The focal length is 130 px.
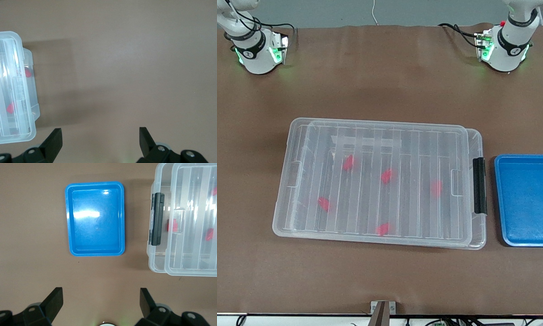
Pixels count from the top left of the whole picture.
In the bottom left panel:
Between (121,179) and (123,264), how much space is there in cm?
40.2

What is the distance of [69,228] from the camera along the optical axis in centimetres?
61.9

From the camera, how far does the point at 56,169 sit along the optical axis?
0.60 meters

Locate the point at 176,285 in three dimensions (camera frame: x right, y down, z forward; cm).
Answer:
(34.1, 20.2, 66.8)

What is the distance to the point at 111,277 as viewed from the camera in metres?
0.68

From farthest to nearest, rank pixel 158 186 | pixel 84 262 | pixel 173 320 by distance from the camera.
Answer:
pixel 84 262
pixel 158 186
pixel 173 320

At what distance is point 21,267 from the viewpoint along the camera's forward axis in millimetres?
688

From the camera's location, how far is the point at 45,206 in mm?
627

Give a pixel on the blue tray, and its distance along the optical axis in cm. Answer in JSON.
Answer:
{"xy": [96, 253], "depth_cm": 63.5}

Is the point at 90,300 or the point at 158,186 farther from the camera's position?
the point at 90,300

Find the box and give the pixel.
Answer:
(183, 261)

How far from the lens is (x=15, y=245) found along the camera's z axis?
66.7cm

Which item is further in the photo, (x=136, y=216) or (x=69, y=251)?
(x=69, y=251)

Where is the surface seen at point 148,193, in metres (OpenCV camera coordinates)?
(0.180, -0.241, 0.597)

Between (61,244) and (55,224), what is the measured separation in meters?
0.10

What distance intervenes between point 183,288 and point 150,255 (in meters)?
0.35

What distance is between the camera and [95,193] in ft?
1.99

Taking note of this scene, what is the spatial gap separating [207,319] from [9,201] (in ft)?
3.84

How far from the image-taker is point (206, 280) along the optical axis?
65.7 centimetres

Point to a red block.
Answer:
(172, 225)
